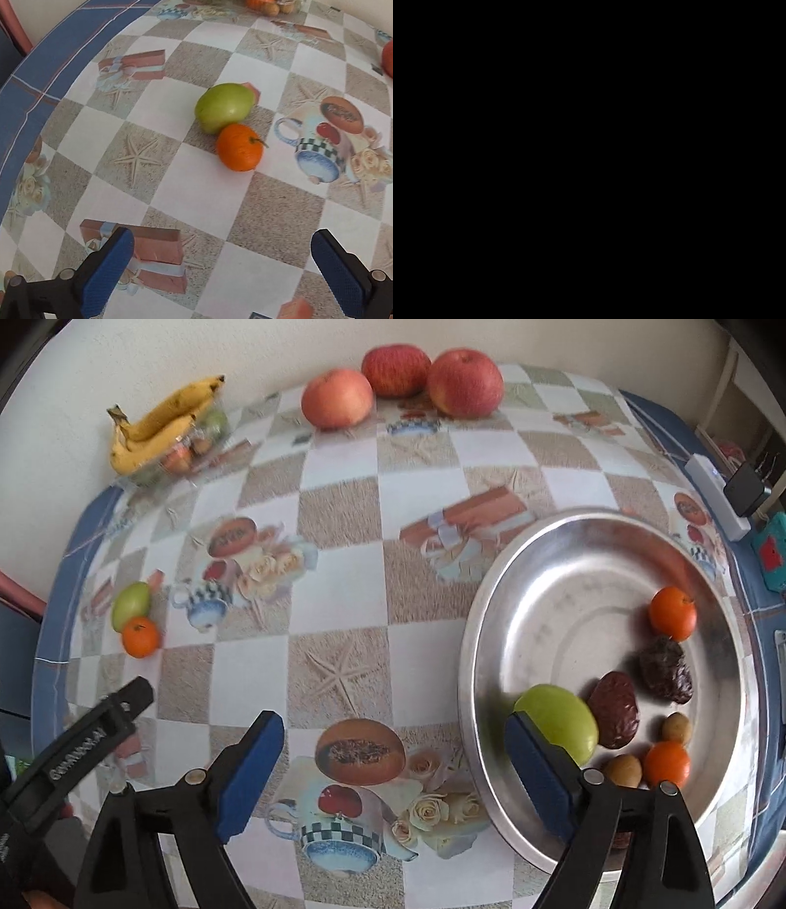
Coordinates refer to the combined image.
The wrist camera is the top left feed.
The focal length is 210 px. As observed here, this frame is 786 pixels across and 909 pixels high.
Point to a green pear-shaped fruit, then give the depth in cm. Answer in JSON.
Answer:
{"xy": [224, 107], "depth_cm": 15.2}

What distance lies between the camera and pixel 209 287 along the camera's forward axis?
0.134 meters

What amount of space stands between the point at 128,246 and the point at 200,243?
65mm

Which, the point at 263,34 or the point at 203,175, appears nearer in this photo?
the point at 203,175

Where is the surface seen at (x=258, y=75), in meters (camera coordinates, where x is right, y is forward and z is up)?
(0.061, 0.199, 0.086)

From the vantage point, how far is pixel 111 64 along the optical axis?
23.4 centimetres

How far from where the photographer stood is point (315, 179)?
15.5 cm

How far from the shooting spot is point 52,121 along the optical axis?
0.215 m

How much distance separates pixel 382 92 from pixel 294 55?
121mm

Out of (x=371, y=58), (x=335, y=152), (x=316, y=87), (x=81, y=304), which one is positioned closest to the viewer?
(x=81, y=304)

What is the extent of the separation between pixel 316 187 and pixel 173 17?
29.0cm

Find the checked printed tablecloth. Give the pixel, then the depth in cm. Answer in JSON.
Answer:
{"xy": [182, 199], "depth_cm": 16.3}

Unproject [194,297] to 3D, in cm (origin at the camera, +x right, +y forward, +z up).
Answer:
(-0.4, 13.2, -10.0)

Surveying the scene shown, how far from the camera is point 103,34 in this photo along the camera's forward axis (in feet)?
0.900

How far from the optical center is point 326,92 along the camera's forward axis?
18.3 cm

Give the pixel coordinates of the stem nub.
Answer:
[260, 141]

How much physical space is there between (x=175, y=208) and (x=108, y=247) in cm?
8.0

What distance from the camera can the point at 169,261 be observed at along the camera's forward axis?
14.5 cm

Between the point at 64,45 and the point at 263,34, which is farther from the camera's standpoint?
the point at 64,45

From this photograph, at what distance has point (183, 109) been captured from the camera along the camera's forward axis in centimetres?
19.4

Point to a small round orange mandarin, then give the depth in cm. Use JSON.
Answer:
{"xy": [239, 147], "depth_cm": 14.3}
